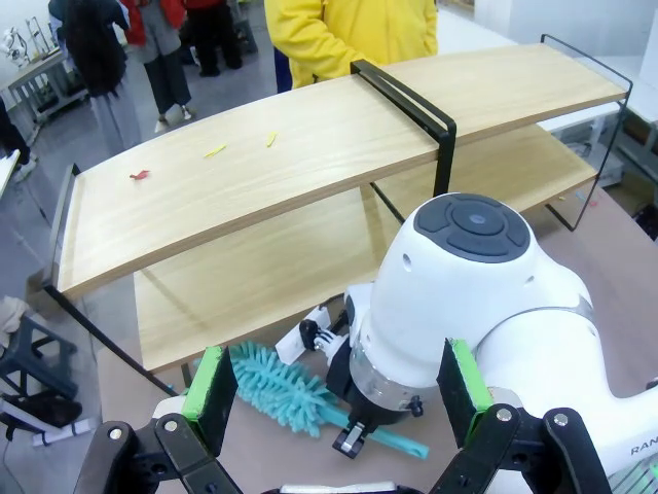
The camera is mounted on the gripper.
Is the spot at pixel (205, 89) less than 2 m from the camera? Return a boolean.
false
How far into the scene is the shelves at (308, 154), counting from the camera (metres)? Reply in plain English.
Around 0.36 m.
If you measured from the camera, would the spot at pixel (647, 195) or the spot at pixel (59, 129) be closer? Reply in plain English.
The spot at pixel (647, 195) sits closer.
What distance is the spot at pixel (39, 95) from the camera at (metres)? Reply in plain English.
Looks like 3.32 m.
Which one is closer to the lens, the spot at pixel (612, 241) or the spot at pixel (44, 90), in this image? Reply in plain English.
The spot at pixel (612, 241), it seems.
